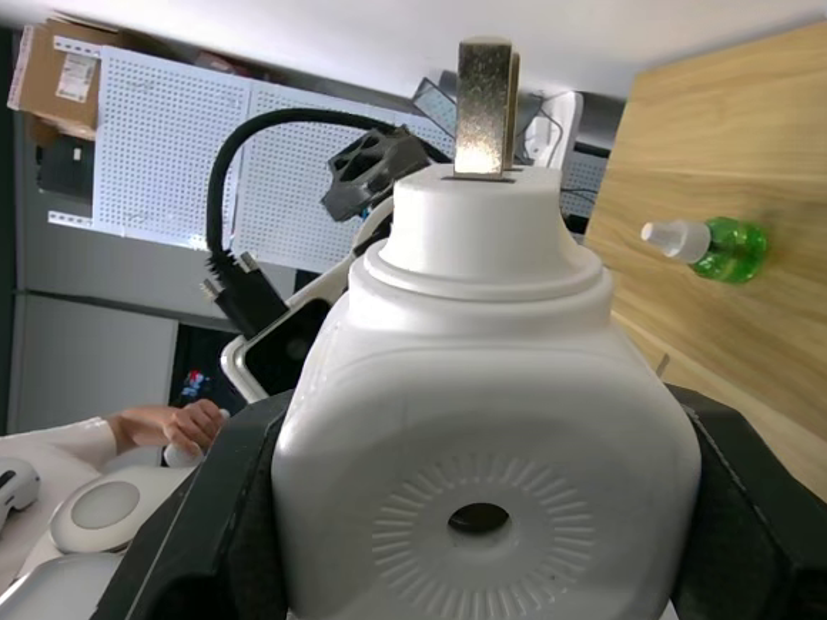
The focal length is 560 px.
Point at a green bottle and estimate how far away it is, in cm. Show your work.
Location: (723, 248)
Endpoints: (641, 233), (763, 257)
Size in pixels = sqrt((763 - 641)^2 + (257 - 233)^2) = 124 px
Physical size: about 8.5 cm
Depth = focal length * physical size / size in pixels = 560 * 8.5 / 124 = 38.4 cm
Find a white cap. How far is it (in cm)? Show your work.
Location: (682, 241)
Endpoints: (640, 236), (710, 244)
Size in pixels = sqrt((710 - 640)^2 + (244 - 236)^2) = 70 px
Physical size: about 4.9 cm
Depth = focal length * physical size / size in pixels = 560 * 4.9 / 70 = 39.2 cm
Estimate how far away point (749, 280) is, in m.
0.394
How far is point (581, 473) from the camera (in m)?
0.069
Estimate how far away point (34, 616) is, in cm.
23.1
